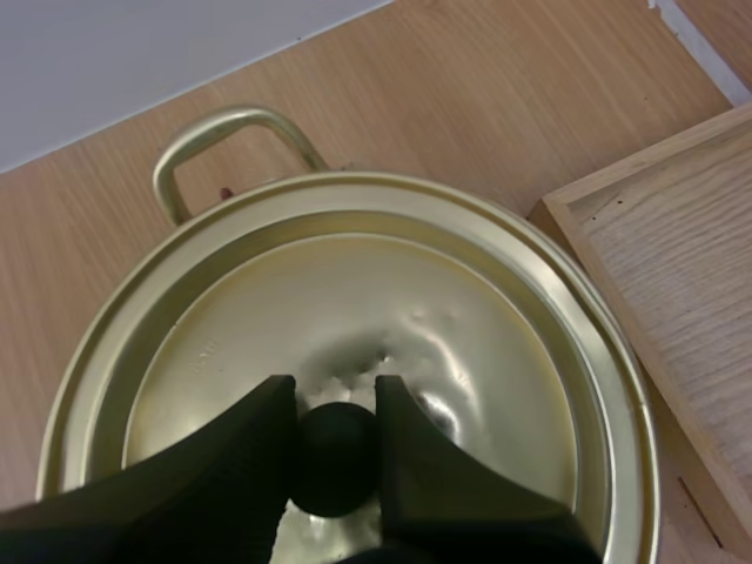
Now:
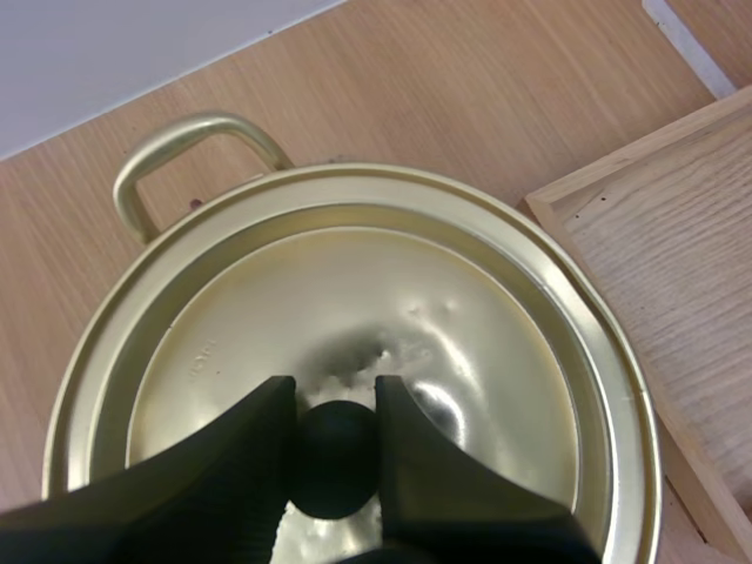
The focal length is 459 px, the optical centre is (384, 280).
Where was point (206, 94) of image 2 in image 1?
[236, 96]
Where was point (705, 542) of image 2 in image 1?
[720, 546]
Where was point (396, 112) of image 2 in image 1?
[418, 115]
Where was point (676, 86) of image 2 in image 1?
[694, 94]
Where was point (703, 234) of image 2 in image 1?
[720, 238]
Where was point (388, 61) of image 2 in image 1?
[411, 67]
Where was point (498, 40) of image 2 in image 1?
[519, 48]
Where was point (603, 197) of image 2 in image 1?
[620, 200]
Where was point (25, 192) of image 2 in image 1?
[63, 184]
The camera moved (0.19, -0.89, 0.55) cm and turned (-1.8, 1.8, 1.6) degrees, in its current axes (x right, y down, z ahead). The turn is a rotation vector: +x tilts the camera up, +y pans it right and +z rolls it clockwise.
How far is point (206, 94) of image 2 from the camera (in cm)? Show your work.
In image 1: (236, 96)
Lens distortion: small
Corrected for the turn = (236, 96) rotated by (1.8, -1.8, -1.6) degrees = (212, 81)
Parallax in y = 81 - 94 = -13 px
Pixels from centre = 81 - 280 = -199 px
Depth = (focal length * move down - pixels from centre * move ahead) / parallax = (459 * (-0.89) - (-199) * 0.55) / (-13) = (-408.51 - (-109.45)) / (-13) = -299.06 / (-13) = 23.0 cm
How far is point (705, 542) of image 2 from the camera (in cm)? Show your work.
In image 1: (720, 546)
Lens distortion: small
Corrected for the turn = (720, 546) rotated by (1.8, -1.8, -1.6) degrees = (700, 513)
Parallax in y = 513 - 542 = -29 px
Pixels from centre = 513 - 280 = 233 px
Depth = (focal length * move down - pixels from centre * move ahead) / parallax = (459 * (-0.89) - 233 * 0.55) / (-29) = (-408.51 - 128.15) / (-29) = -536.66 / (-29) = 18.5 cm
